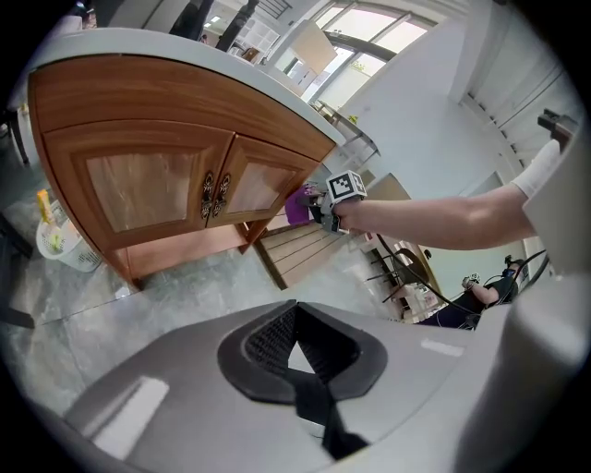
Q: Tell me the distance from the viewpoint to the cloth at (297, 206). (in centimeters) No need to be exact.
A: 44 cm
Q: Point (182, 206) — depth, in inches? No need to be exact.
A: 10 in
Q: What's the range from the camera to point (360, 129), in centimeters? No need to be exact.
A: 142 cm
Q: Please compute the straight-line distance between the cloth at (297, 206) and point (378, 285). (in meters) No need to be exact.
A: 2.07 m
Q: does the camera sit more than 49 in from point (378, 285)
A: Yes
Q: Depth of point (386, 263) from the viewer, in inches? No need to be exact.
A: 86 in
